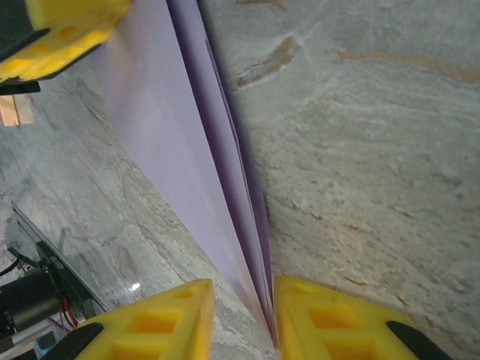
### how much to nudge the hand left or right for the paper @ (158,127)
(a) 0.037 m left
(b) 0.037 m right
a

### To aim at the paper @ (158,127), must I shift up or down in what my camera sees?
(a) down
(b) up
b

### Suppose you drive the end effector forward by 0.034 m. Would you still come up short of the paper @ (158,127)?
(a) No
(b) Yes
b

